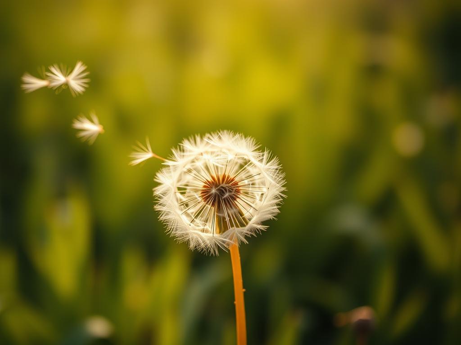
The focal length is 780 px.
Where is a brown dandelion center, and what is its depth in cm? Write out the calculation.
Position in the image: (221, 192)
Opposite edges: (202, 188), (238, 196)
Apparent size = sqrt((238 - 202)**2 + (196 - 188)**2) = 37 px
True size ~ 1.3 cm
Depth = focal length * true size / apparent size = 780 * 1.3 / 37 = 27.4 cm
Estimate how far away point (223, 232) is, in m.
0.27
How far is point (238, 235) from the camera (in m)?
0.26
